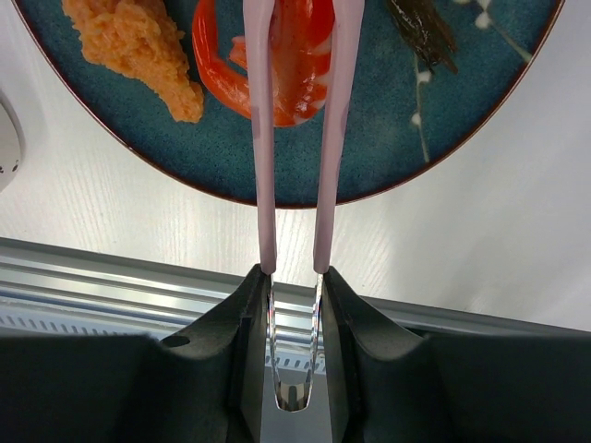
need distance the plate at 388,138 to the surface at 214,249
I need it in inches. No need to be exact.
approx. 6 inches
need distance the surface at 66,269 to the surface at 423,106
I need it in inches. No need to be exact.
approx. 12 inches
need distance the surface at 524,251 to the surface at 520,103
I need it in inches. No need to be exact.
approx. 5 inches
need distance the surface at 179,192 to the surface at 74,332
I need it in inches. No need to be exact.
approx. 10 inches
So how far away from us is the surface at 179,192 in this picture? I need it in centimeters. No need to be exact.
approx. 25 centimeters
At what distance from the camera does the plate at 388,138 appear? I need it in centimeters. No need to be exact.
approx. 19 centimeters
